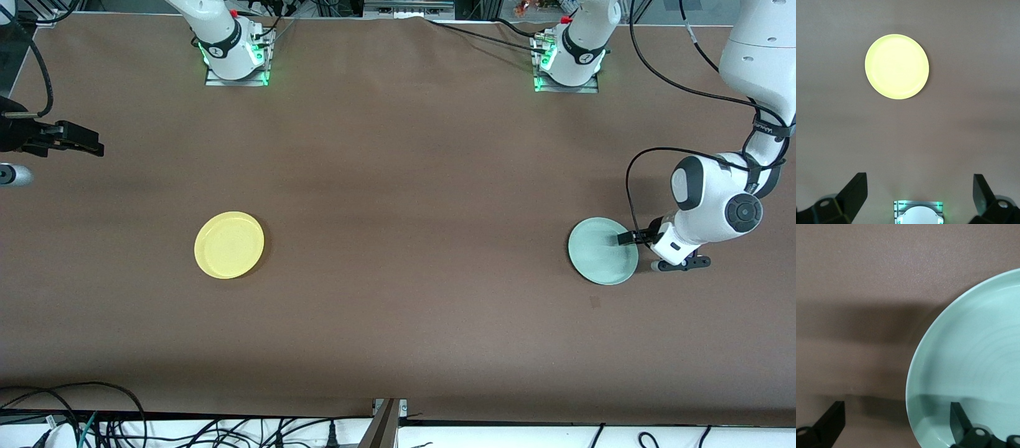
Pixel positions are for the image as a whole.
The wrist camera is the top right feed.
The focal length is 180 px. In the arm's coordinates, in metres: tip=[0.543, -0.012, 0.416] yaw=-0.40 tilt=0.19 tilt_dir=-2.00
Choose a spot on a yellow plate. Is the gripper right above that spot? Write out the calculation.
Yellow plate: pixel (897, 66)
Where the gripper would land: (929, 90)
Error right in the image ~ -0.094 m
Error up in the image ~ 0.074 m
Image right, in the arm's axes = (cos(yaw), sin(yaw)) = (cos(-0.40), sin(-0.40)) = (0.921, -0.389)
Image up, in the arm's axes = (-sin(yaw), cos(yaw)) = (0.389, 0.921)
Move = error right * image right + error up * image up = -0.094 * (0.921, -0.389) + 0.074 * (0.389, 0.921) = (-0.058, 0.105) m
New position = tip + move = (0.543, -0.012) + (-0.058, 0.105) = (0.485, 0.093) m
Length of the move = sqrt((-0.058)**2 + 0.105**2) = 0.120 m
Lined up (within 0.02 m)? 0.120 >= 0.02, so no
